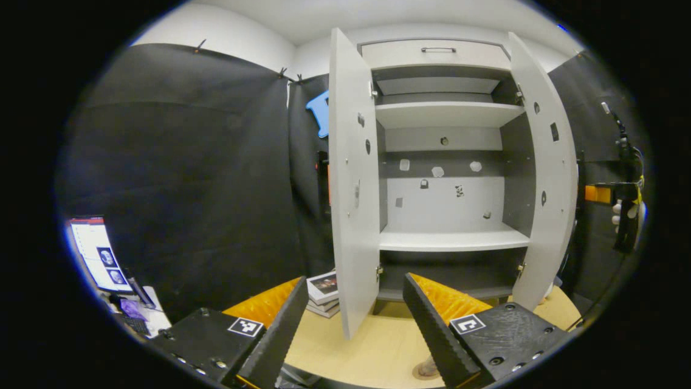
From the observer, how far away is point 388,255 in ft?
2.523

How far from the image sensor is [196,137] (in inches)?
24.77

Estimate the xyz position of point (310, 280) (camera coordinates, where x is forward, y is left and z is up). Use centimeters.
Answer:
(73.9, 15.3, -41.1)

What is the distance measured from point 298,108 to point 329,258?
3.498ft

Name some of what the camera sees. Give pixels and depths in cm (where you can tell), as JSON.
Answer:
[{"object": "coaster", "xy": [425, 369]}, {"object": "cabinet", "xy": [449, 238], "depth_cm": 51.2}]

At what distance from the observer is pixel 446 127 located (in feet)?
2.106

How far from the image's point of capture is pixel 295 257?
1.141 m

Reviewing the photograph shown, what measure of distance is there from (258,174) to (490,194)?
1067mm

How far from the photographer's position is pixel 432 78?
49.0 centimetres

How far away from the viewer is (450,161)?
2.139 ft

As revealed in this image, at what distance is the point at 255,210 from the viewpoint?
92.4 cm

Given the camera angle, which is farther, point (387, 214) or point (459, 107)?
point (387, 214)

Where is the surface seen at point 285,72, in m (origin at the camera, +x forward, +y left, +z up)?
(0.970, 0.400, 0.877)

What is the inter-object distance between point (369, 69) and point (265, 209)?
87.8 cm

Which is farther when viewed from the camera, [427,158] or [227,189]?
[227,189]

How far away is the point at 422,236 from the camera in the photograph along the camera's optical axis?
1.878 feet

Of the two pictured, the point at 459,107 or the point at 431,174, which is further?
the point at 431,174

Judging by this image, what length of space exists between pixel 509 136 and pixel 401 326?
2.758ft
